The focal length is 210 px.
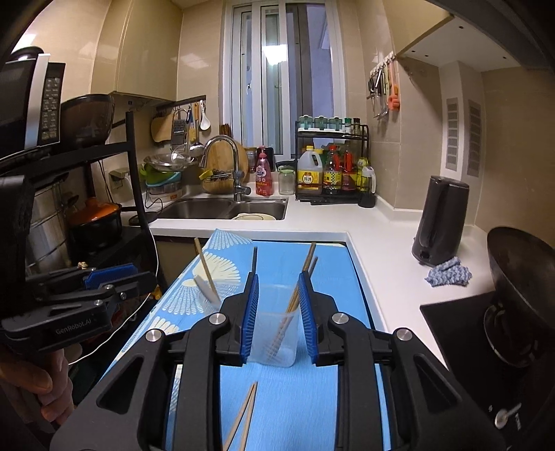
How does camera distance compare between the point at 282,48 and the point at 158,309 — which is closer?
the point at 158,309

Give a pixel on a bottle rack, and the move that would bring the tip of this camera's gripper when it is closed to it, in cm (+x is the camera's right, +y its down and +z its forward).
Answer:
[333, 135], offset (29.5, -52.2, 90.1)

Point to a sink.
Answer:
[222,208]

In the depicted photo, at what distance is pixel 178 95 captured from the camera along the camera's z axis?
1.11m

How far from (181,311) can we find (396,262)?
1.897 ft

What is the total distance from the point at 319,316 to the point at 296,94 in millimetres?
1381

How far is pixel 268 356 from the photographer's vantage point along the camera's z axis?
0.32 meters

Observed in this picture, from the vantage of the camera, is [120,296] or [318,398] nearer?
[120,296]

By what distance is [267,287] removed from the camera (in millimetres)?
319

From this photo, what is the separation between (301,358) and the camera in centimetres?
34.0

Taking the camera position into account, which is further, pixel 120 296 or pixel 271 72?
pixel 271 72

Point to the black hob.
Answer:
(461,333)

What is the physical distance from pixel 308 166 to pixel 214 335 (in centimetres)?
106.6

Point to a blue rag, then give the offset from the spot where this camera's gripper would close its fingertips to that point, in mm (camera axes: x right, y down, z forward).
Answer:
(447,274), offset (438, 86, 279)

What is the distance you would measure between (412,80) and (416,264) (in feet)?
2.32

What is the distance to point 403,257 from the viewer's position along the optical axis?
54.7 centimetres

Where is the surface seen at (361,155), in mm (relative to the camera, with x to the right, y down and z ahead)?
(484, -410, 1103)

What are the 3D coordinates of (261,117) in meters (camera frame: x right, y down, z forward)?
(-0.104, -0.702, 1.237)

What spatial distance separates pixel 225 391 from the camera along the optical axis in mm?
272

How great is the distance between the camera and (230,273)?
0.59m

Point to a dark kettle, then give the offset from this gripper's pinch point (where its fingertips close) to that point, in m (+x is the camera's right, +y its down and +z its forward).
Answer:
[441,219], offset (0.420, -0.057, 0.300)

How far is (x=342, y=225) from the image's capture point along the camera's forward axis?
785 mm

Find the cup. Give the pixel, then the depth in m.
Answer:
(274, 333), 0.289 m
